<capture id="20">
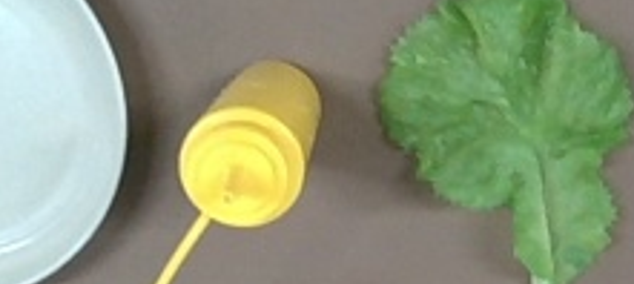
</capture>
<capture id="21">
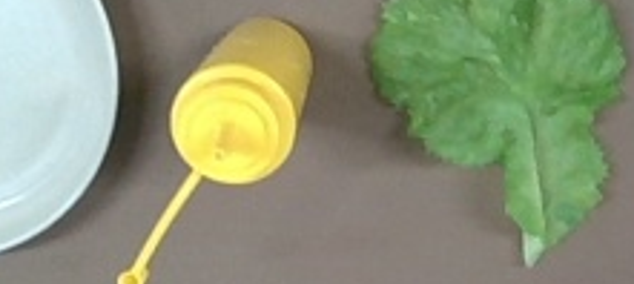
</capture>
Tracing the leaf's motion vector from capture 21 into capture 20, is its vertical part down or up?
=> Down
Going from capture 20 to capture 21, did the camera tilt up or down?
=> Down
